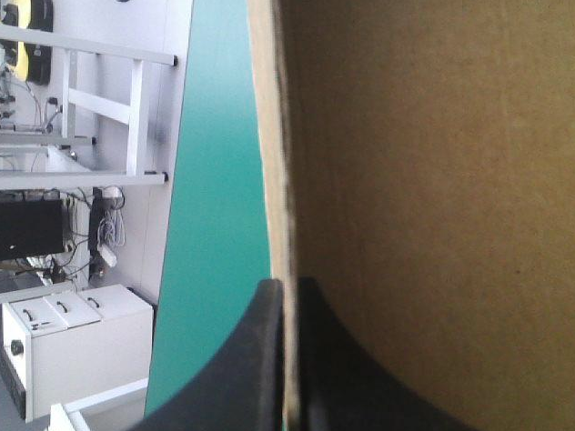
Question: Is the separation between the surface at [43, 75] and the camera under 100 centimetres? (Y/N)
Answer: N

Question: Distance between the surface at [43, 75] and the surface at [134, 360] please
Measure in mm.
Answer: Best guess: 1863 millimetres.

